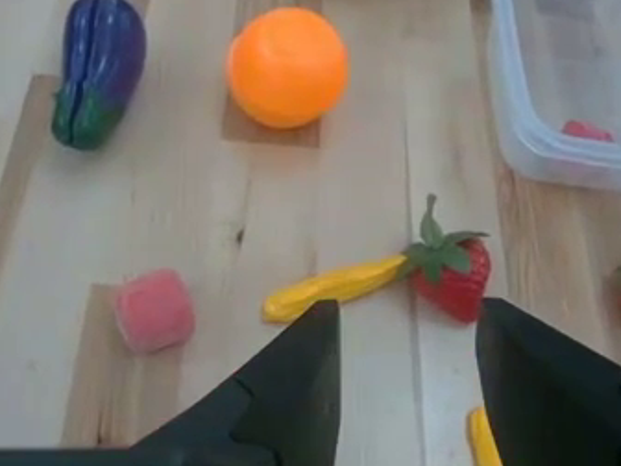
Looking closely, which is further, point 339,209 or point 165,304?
point 339,209

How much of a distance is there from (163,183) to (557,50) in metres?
0.236

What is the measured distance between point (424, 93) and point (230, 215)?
12.3 cm

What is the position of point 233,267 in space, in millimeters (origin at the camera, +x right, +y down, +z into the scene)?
(-31, 14, 255)

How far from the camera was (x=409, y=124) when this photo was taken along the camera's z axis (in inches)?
11.81

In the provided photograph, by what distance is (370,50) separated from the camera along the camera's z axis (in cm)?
31.8

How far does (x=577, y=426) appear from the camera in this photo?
6.7 cm

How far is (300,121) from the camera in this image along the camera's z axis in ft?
0.892

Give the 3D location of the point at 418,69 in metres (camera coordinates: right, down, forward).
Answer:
(0.058, -0.088, 0.317)

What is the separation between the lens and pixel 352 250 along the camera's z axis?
266mm

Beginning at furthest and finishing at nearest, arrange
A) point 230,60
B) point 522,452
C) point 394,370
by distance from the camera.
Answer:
point 230,60 > point 394,370 > point 522,452

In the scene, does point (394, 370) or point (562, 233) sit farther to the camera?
point (562, 233)

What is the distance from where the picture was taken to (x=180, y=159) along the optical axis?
274 millimetres

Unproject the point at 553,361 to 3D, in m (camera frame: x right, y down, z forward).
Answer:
(0.032, 0.017, 0.077)

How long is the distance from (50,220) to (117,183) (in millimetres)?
30

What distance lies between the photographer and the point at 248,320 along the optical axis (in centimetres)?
24.6

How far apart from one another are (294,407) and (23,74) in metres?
0.267

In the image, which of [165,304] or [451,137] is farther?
[451,137]

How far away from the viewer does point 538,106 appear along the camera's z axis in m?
0.318

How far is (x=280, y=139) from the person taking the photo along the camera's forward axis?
28.6 cm

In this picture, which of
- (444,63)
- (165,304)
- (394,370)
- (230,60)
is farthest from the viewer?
(444,63)

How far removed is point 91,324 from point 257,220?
0.078 meters

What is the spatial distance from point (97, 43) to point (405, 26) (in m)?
0.164
